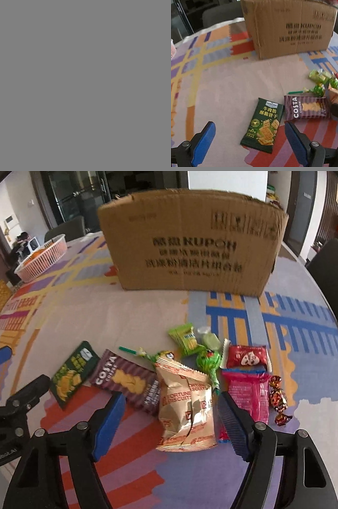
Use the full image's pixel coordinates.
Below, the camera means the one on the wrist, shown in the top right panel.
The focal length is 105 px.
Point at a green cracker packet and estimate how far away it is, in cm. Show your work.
Pixel: (263, 124)
Edge pixels: (250, 121), (277, 129)
Apparent size = √((277 - 250)² + (129 - 121)²) = 28 px
Real size ≈ 4.6 cm
Depth = focal length × real size / apparent size = 105 × 4.6 / 28 = 17.2 cm
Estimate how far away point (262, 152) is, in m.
0.148
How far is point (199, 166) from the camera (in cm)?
14.5
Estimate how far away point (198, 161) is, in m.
0.062
